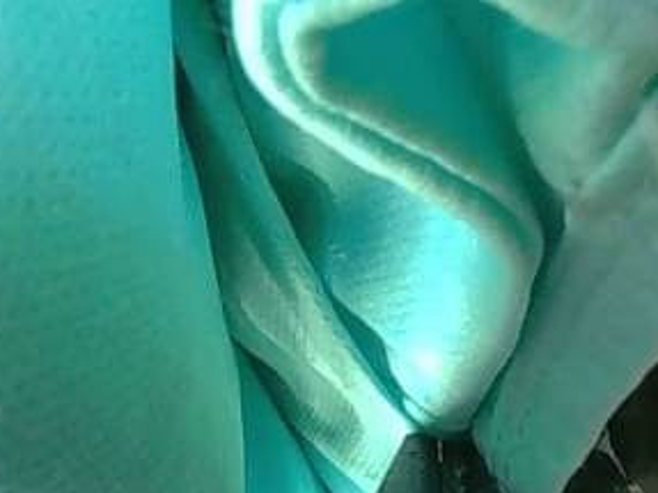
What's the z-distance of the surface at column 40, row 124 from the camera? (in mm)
89 mm.

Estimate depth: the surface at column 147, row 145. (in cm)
9.7 cm.

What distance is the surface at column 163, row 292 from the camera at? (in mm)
101 mm.

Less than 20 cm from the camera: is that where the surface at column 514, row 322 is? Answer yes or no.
Yes.

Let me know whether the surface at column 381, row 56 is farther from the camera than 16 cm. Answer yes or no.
No.

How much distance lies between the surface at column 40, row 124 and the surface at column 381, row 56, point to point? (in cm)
3.3 cm.

